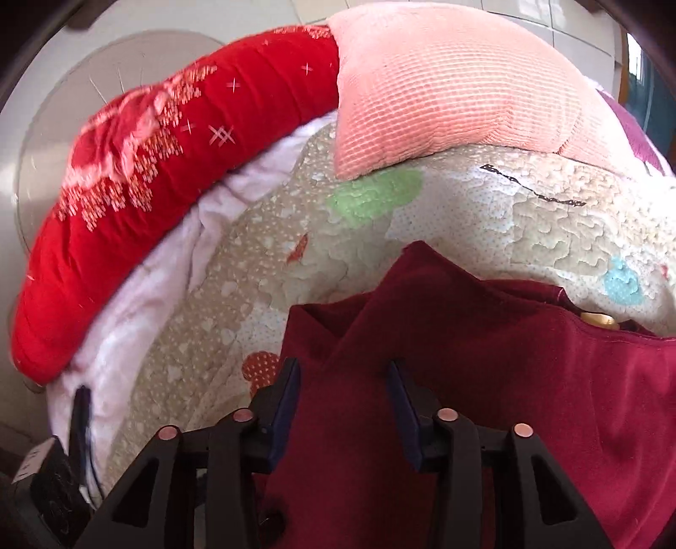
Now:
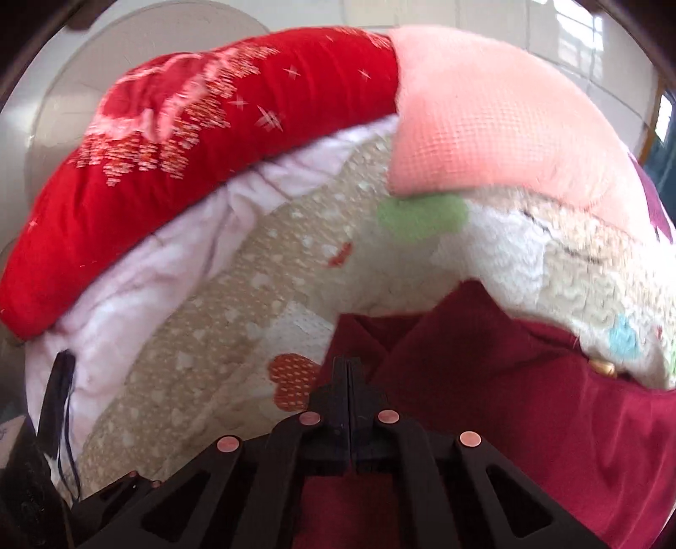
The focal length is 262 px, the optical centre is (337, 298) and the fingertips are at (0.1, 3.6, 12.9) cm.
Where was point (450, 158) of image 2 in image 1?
[389, 127]
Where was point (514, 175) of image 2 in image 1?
[465, 130]
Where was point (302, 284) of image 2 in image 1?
[265, 285]
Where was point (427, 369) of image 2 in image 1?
[382, 350]
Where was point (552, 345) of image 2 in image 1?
[531, 303]
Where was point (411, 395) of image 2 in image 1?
[368, 380]
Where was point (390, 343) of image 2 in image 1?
[341, 328]
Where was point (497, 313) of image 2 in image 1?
[457, 278]
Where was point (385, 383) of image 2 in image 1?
[341, 369]
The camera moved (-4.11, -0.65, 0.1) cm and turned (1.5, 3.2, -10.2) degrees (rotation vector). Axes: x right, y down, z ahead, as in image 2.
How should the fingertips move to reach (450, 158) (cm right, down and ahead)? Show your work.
Same point in image 1: (389, 127)
Lens distortion: too large to triangulate
Depth ≈ 19.9 cm
Right of the camera ≈ 10.3 cm
Down from the camera ≈ -12.8 cm
Offset = (right, down, depth) − fingertips = (10.3, -12.8, 19.9) − (0.1, 3.6, 12.9) = (10.2, -16.4, 7.0) cm
If I closed now, would that point be between the fingertips? no
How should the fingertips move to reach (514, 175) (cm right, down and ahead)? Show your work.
Same point in image 1: (465, 130)
Lens distortion: too large to triangulate
Depth ≈ 19.8 cm
Right of the camera ≈ 17.8 cm
Down from the camera ≈ -12.4 cm
Offset = (right, down, depth) − fingertips = (17.8, -12.4, 19.8) − (0.1, 3.6, 12.9) = (17.7, -16.0, 6.9) cm
If I closed now, would that point be between the fingertips? no
